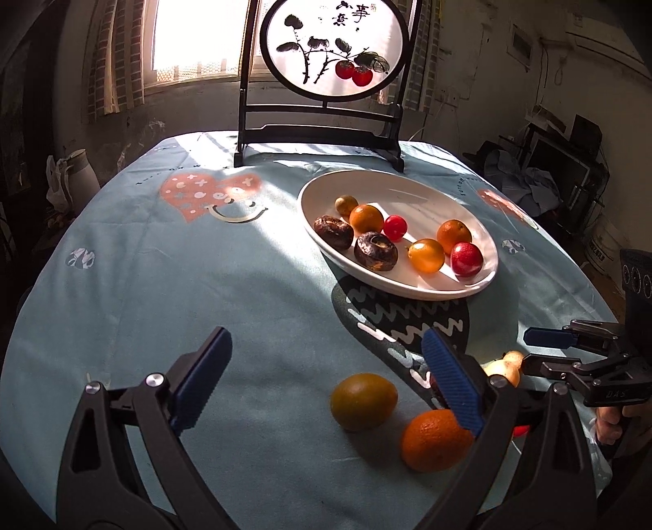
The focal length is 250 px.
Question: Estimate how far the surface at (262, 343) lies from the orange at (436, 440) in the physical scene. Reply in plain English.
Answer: roughly 13.9 cm

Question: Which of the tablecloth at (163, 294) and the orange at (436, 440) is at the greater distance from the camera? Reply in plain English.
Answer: I think the tablecloth.

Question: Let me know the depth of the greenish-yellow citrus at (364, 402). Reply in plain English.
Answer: 12.4 cm from the camera.

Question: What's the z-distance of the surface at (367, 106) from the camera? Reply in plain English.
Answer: 101.8 cm or so.

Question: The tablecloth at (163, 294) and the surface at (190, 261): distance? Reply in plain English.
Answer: They're about 4.6 cm apart.

